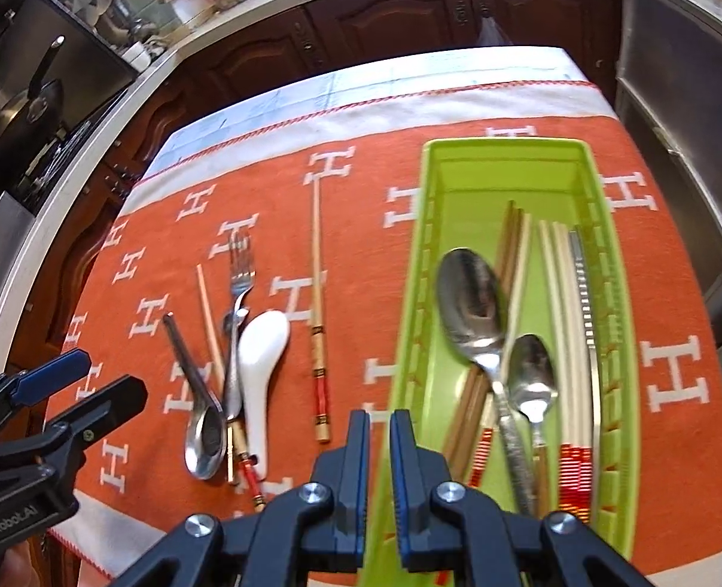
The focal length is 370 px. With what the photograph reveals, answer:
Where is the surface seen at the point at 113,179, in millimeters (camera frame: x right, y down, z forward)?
(-488, -234, 578)

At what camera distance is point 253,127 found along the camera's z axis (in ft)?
1.487

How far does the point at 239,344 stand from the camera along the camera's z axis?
0.250 meters

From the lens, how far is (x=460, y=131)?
1.031ft

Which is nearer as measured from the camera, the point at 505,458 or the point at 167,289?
the point at 505,458

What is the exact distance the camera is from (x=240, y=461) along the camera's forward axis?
0.706 ft

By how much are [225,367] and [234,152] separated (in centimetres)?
30.0

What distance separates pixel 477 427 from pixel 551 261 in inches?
4.58

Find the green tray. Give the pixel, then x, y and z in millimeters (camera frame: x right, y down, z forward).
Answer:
(502, 158), at (101, -100, 240)

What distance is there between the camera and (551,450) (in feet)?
0.535

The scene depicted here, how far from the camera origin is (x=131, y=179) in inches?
24.79

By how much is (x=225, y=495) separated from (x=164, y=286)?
221 mm

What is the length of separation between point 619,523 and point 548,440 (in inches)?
2.58

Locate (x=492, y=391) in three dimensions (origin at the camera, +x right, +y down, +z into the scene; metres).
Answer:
(0.071, 0.052, 0.185)

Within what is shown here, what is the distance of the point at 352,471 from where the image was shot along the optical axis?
0.085 meters

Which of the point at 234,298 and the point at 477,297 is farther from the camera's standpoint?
the point at 234,298

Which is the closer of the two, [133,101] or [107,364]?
[107,364]

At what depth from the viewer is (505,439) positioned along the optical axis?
0.172m
